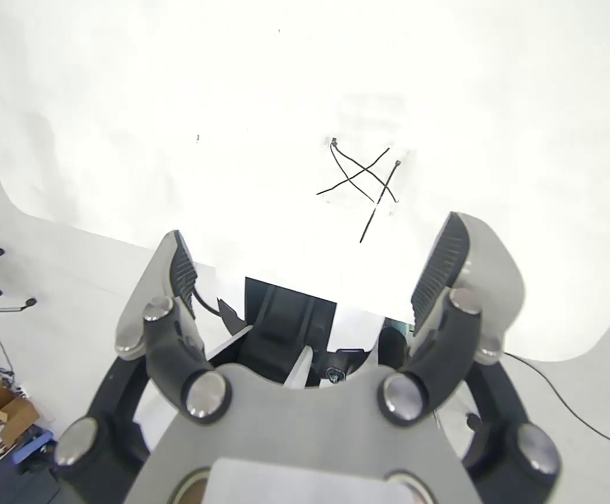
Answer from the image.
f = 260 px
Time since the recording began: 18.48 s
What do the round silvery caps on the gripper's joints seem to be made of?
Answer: They seem to be made of metal.
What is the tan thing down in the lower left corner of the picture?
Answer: It looks like a brown cardboard box.
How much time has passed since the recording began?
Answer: 18.48 seconds have passed since the recording began.
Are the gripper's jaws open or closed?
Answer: Wide open
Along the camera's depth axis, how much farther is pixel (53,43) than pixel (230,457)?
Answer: 26.4 centimetres.
